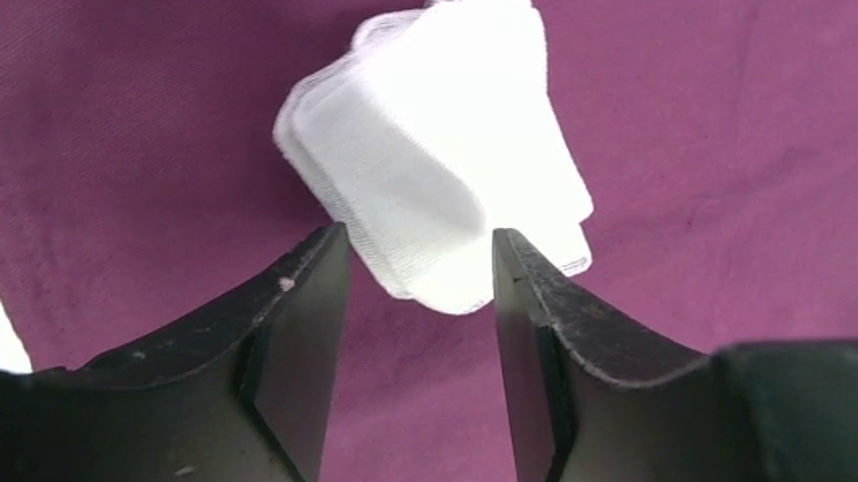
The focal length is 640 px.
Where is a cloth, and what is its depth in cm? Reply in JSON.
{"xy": [423, 138], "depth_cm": 14.8}
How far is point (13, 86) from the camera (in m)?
0.125
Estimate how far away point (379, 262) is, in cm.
15.8
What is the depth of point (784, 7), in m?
0.167
